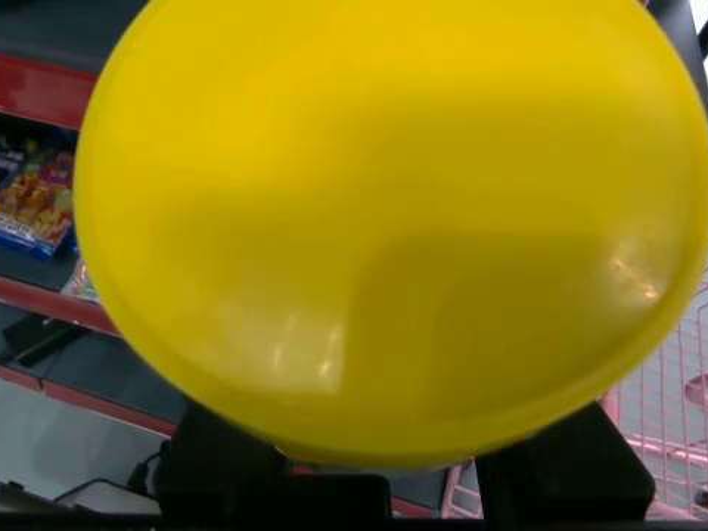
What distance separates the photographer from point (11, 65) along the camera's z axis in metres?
0.320

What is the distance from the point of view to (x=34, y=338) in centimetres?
103.6

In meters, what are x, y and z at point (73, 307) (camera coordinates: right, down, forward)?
(-0.418, 0.063, 0.693)

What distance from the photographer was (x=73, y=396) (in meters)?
1.037

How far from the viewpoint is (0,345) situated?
40.76 inches

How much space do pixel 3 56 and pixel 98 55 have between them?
0.068 meters

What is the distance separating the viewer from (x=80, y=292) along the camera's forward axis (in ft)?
2.262

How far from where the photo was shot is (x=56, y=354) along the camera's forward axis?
1.056m

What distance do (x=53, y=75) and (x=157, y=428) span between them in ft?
2.901

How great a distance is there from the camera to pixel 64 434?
1.054 m

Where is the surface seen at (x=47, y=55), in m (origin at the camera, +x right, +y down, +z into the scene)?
(-0.211, -0.145, 0.320)

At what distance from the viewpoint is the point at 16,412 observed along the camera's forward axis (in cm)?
107.3

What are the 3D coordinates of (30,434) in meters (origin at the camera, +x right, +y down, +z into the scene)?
(-0.736, 0.384, 1.052)

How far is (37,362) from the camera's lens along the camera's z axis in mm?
1046

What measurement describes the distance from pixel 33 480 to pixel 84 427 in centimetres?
14.3

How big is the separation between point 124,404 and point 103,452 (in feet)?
0.432

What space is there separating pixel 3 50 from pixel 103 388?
2.868 feet
